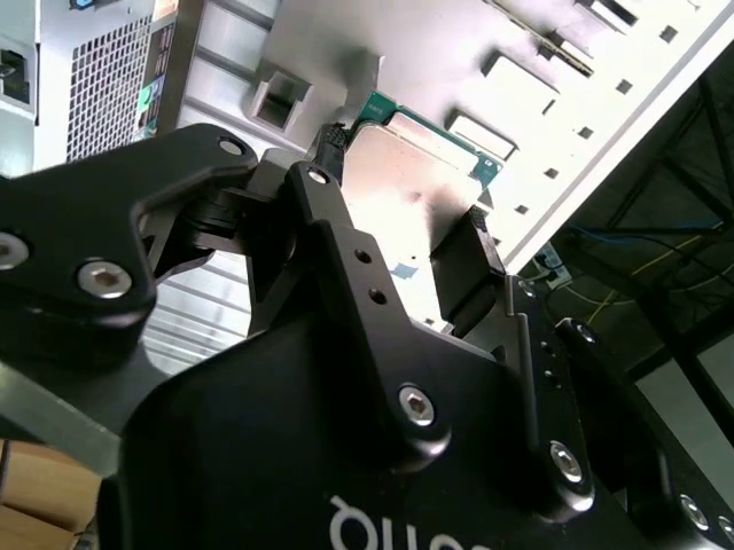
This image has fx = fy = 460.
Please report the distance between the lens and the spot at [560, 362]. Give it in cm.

10.0 cm

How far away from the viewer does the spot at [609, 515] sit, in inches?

3.2 in

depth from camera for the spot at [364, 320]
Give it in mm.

76 mm

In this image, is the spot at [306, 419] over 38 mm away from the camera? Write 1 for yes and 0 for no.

1

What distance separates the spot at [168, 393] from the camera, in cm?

6.1 cm

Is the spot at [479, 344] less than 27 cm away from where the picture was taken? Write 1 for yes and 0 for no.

1

